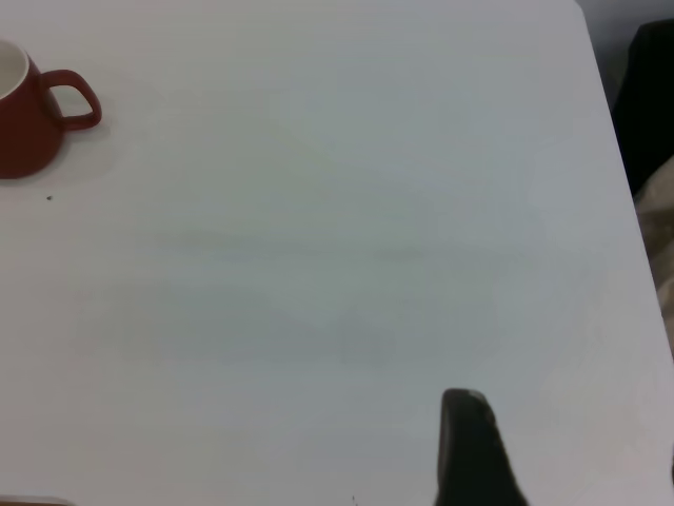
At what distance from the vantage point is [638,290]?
528 mm

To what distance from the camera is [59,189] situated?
0.54 m

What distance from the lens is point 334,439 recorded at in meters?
0.46

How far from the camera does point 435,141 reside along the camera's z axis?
1.923 ft

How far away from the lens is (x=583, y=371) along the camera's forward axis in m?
0.49

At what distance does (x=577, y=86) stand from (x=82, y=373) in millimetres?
515

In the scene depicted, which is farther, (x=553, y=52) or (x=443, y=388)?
(x=553, y=52)

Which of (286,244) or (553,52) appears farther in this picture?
(553,52)

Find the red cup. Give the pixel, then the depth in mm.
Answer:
[27,127], 499 mm

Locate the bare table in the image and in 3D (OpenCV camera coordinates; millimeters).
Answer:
(337, 265), at (5, 5, 521)

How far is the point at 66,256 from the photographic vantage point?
511 millimetres

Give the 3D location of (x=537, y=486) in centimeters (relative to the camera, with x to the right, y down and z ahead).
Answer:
(14.3, 15.8, 44.8)

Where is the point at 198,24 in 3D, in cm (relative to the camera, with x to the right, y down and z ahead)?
(-13.1, -23.1, 63.7)

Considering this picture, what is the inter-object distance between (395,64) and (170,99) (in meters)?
0.22

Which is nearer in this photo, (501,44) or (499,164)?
(499,164)

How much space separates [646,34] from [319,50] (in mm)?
507

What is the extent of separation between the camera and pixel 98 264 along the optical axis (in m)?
0.51

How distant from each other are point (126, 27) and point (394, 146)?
0.29 metres

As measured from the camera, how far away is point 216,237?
526 millimetres
